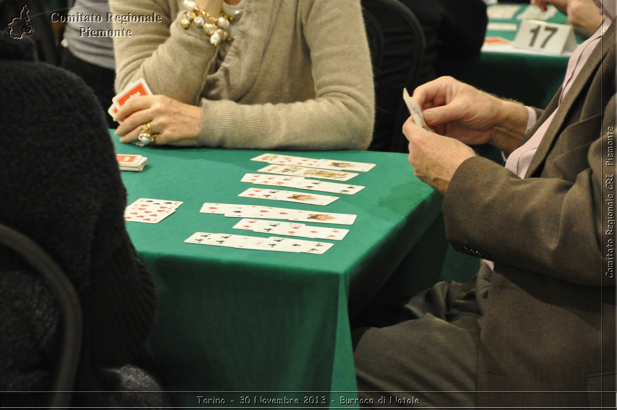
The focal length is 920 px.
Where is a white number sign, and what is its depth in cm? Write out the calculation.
Pixel: (545, 37)
Endpoints: (516, 34), (575, 39)
Span in the image = √((575 - 516)² + (39 - 34)²) = 59 px
Actual span ≈ 11.0 cm
Depth = focal length · actual span / span in the image = 920 · 11.0 / 59 = 171.5 cm
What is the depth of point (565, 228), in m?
0.767
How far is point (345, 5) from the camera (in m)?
1.136
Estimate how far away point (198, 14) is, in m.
1.137
